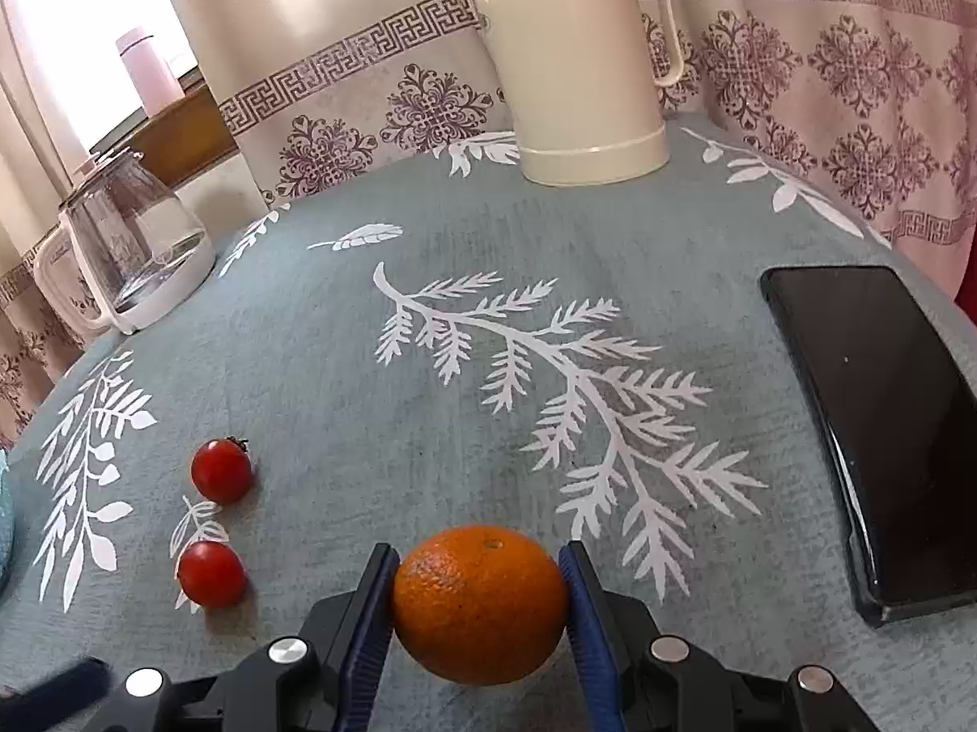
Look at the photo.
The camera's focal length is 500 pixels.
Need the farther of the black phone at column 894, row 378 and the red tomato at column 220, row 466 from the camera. I'd go with the red tomato.
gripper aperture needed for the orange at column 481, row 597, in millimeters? Maybe 38mm.
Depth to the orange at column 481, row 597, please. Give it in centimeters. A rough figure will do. That's 10cm.
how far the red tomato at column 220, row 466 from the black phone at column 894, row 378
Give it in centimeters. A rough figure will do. ~28cm
